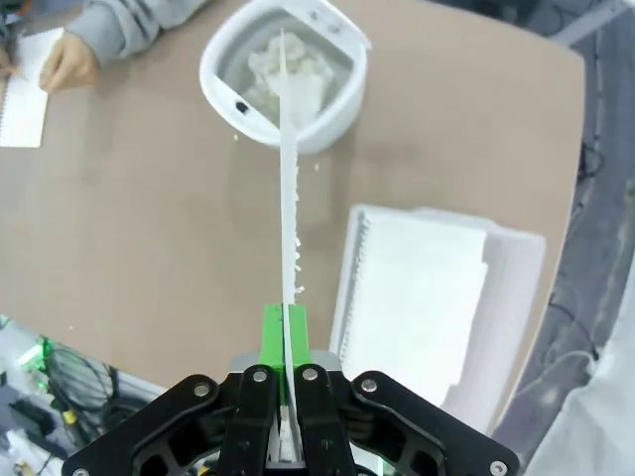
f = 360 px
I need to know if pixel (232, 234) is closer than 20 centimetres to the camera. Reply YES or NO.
NO
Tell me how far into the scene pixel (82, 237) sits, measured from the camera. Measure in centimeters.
About 46.8 centimetres
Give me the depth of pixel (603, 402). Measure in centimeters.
About 106.1 centimetres
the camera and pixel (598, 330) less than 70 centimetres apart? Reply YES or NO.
NO
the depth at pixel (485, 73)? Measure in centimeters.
About 37.6 centimetres
